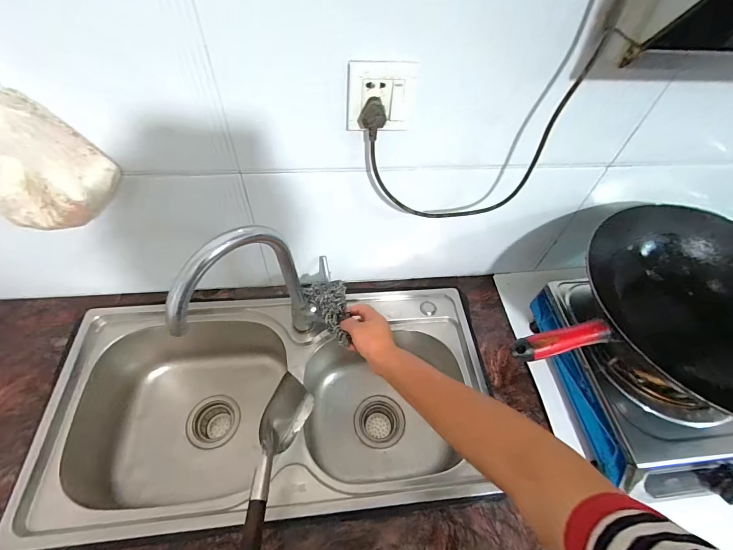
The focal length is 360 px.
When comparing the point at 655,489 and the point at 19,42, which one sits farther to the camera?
the point at 655,489

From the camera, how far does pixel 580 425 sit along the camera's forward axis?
24.00 inches

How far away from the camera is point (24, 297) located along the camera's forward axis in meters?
0.68

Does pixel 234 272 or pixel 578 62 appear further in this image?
pixel 234 272

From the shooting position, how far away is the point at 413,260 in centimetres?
77.9

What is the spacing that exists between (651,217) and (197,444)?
37.91 inches

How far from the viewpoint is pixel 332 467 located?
713mm

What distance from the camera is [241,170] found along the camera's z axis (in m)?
0.53

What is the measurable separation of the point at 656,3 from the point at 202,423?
3.248ft

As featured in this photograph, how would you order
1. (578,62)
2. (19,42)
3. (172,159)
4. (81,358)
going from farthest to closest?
(81,358)
(172,159)
(578,62)
(19,42)

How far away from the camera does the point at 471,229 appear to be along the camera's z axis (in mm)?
754

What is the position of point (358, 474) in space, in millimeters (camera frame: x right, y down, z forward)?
(-16, 398, 711)

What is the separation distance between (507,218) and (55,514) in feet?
2.94

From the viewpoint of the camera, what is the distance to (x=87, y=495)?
1.932ft

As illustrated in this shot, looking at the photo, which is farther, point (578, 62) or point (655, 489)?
point (655, 489)

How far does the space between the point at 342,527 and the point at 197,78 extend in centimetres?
63.6

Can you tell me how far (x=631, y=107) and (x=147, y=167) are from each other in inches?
27.98

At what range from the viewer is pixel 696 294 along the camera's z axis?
0.61 metres

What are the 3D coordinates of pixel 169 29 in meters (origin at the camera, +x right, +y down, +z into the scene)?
(-0.223, -0.278, 0.404)

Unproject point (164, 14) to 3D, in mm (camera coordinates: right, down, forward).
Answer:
(-223, -288, 395)

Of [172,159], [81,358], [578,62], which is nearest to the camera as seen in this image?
[578,62]

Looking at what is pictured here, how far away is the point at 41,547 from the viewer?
490 millimetres

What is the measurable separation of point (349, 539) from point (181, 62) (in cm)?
66.6
